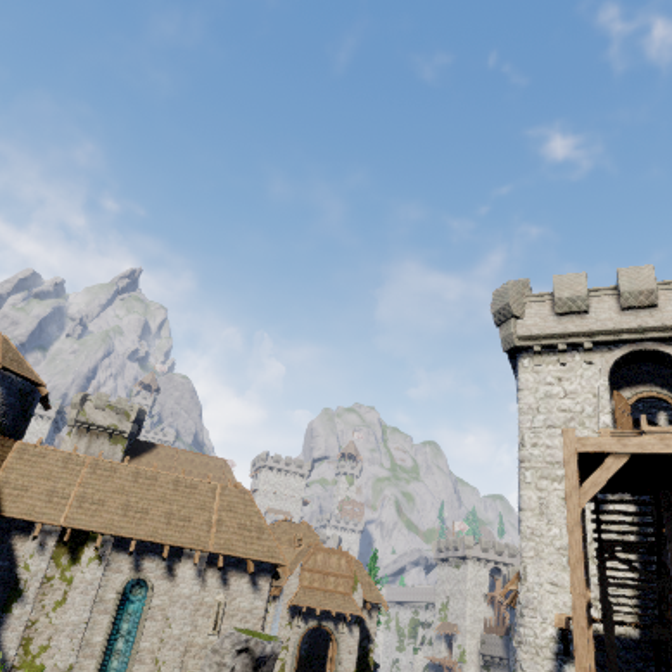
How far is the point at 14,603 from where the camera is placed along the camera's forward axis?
2107 cm

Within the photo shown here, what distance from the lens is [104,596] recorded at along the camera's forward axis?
22317mm

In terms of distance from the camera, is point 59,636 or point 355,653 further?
point 355,653

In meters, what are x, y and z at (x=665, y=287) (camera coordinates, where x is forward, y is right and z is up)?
(22.16, 13.51, 1.96)

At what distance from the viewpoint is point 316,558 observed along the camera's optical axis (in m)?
43.5

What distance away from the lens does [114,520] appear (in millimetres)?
23322

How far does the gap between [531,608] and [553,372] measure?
918 cm

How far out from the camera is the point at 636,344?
72.4 ft

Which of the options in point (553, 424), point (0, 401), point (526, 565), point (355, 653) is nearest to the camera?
point (526, 565)

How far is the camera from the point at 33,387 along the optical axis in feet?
85.9

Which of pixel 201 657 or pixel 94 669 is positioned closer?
pixel 94 669

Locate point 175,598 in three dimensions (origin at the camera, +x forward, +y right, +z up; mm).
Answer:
(22981, -6533, -10783)

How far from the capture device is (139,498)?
24.7 metres

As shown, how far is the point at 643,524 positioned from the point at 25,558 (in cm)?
2162

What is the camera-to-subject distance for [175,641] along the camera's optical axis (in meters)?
22.4

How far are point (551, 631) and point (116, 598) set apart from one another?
646 inches

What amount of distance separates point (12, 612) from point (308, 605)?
80.5 ft

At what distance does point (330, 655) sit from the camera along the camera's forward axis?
4162 centimetres

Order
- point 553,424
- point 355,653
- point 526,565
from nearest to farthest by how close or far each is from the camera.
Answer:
point 526,565
point 553,424
point 355,653

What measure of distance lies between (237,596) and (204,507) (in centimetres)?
413

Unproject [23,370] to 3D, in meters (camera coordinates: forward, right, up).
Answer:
(25.74, -14.24, -1.60)

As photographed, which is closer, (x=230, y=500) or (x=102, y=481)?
(x=102, y=481)

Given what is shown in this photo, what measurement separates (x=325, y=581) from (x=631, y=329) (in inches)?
1231
